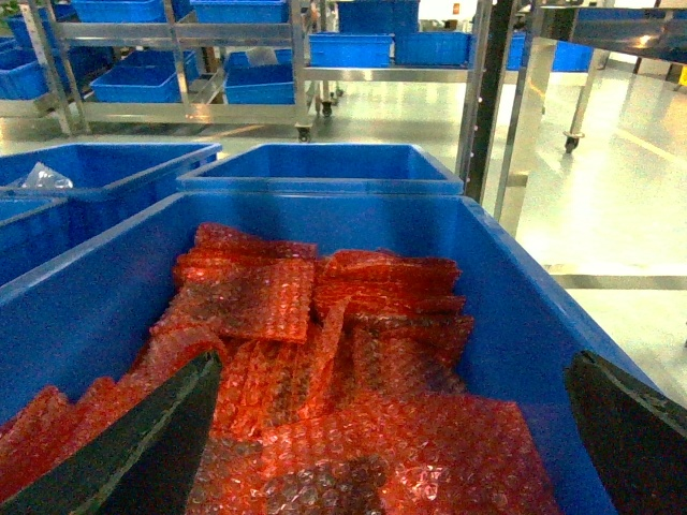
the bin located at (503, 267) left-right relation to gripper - right
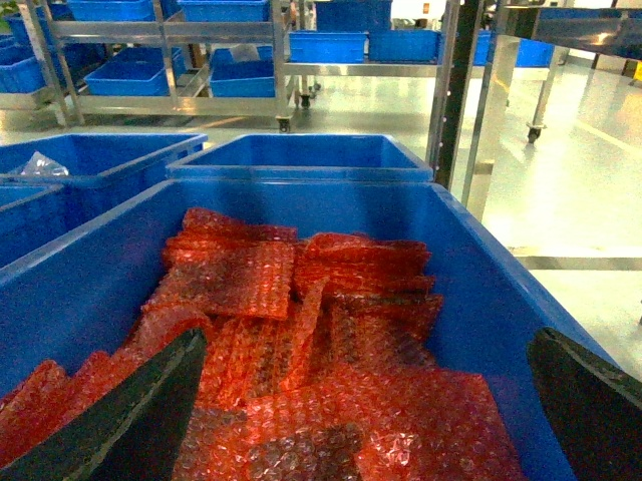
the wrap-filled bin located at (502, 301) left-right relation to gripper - right
